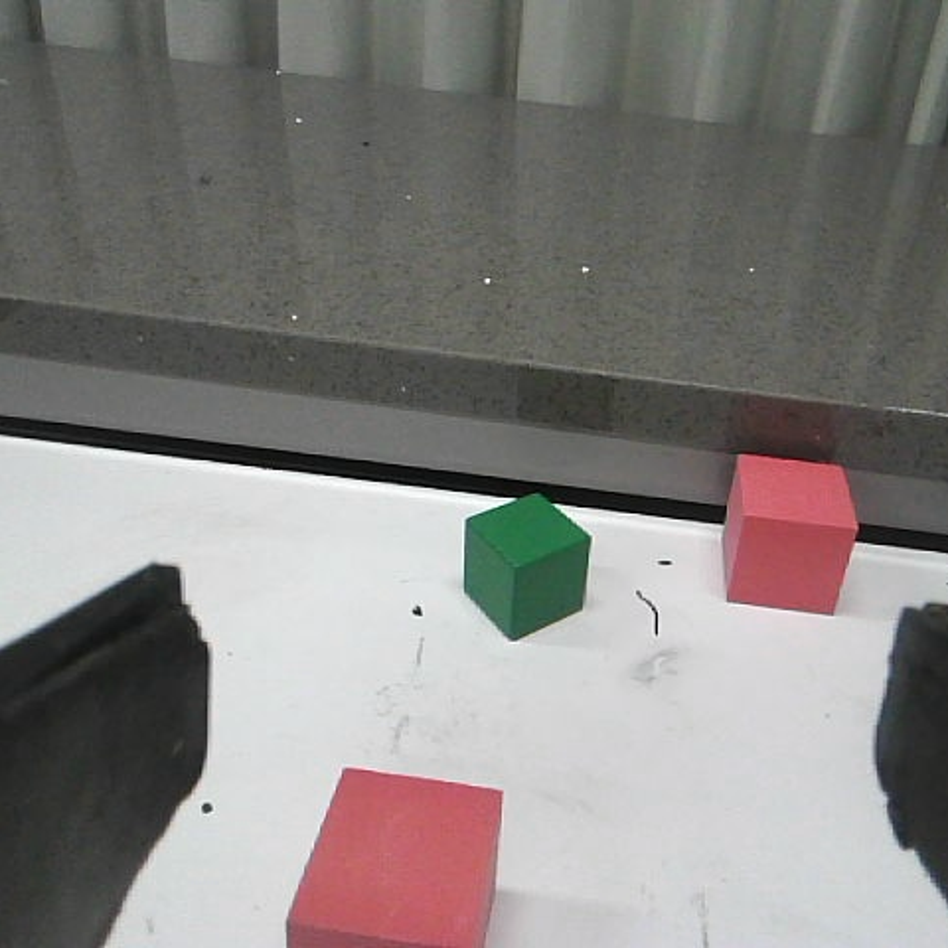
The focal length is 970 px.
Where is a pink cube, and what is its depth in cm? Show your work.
Location: (792, 514)
Opposite edges: (780, 607), (799, 462)
Size in the image = √((799 − 780)² + (607 − 462)²) = 146 px
Physical size ≈ 8.2 cm
Depth = focal length × physical size ÷ size in the image = 970 × 8.2 ÷ 146 = 54.5 cm
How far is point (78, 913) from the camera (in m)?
0.080
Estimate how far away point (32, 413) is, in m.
0.624
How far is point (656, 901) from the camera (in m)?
0.385
